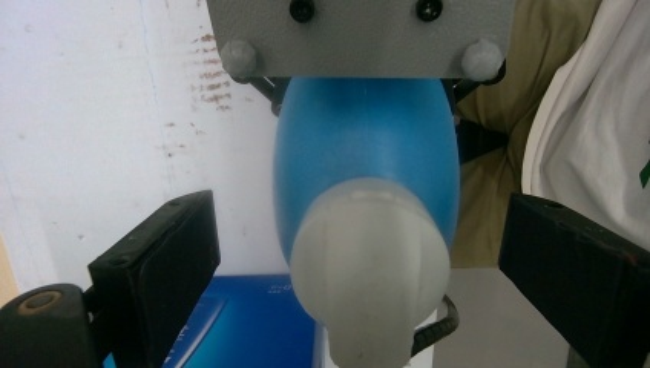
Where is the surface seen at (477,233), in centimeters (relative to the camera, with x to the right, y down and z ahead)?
(21.2, 6.9, 46.3)

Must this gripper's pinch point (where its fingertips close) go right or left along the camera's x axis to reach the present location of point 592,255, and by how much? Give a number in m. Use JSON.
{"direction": "right", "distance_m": 0.045}

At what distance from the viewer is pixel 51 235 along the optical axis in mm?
377

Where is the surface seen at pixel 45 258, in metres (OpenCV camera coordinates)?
(-0.327, 0.086, 0.385)

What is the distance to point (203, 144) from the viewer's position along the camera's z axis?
34.5cm

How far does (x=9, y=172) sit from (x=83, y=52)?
0.160 metres

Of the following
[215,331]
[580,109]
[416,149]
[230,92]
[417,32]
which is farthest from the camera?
[580,109]

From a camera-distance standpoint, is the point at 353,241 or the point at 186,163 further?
the point at 186,163

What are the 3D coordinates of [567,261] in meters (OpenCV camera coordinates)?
(0.054, 0.017, 0.074)

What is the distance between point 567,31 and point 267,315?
441 mm

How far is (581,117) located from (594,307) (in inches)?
14.50

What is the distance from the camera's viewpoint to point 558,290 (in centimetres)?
7.6

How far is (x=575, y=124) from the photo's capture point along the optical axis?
355mm

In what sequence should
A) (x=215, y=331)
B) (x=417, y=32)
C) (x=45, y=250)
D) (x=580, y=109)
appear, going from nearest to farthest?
(x=417, y=32) < (x=215, y=331) < (x=580, y=109) < (x=45, y=250)

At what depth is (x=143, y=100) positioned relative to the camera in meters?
0.334

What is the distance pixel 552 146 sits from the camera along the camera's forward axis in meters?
0.382

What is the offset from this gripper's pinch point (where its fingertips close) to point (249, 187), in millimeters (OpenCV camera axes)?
(-91, -4, 243)

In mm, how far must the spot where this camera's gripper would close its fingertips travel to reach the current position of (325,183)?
31

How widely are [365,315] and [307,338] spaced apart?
235 mm

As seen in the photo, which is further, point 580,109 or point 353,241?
point 580,109

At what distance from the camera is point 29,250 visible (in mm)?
383

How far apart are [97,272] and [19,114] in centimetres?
39.8

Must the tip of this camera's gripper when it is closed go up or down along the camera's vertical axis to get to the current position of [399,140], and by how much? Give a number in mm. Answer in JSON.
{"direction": "up", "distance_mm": 19}

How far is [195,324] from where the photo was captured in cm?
30.2

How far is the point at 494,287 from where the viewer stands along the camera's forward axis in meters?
1.072

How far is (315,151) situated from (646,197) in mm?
403

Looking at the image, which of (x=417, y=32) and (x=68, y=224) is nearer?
(x=417, y=32)
